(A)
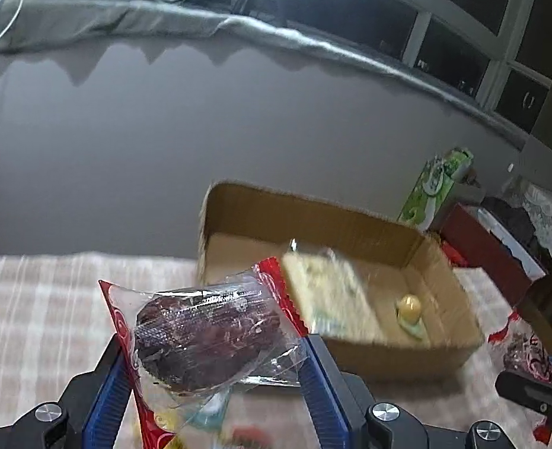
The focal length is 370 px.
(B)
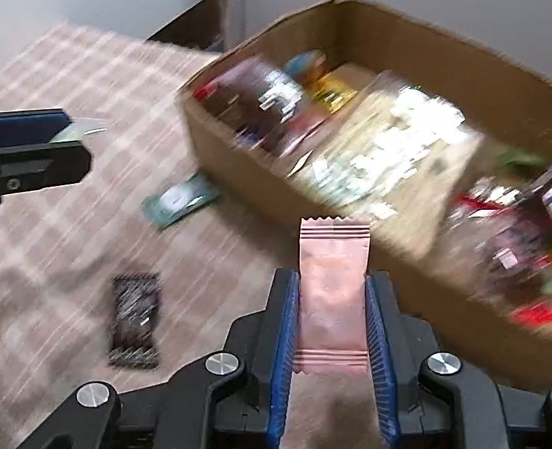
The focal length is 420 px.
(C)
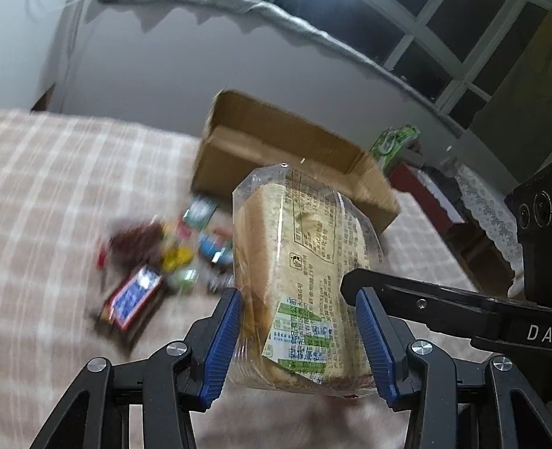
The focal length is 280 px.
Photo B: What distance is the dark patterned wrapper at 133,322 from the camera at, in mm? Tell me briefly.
Somewhere near 213mm.

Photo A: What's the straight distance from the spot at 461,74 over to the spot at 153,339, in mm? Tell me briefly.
About 2204mm.

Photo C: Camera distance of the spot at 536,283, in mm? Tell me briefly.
Somewhere near 114mm.

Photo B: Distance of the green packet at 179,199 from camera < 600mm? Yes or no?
yes

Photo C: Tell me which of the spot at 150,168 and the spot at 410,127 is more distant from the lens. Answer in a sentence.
It would be the spot at 410,127.

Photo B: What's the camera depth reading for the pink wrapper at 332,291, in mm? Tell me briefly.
Somewhere near 121mm.

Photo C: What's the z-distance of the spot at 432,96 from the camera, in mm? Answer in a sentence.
The camera is 1819mm from the spot at 432,96.

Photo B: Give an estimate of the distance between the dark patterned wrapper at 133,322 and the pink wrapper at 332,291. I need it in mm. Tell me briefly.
Best guess: 134mm.

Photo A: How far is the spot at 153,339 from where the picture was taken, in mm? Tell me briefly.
Around 102mm.

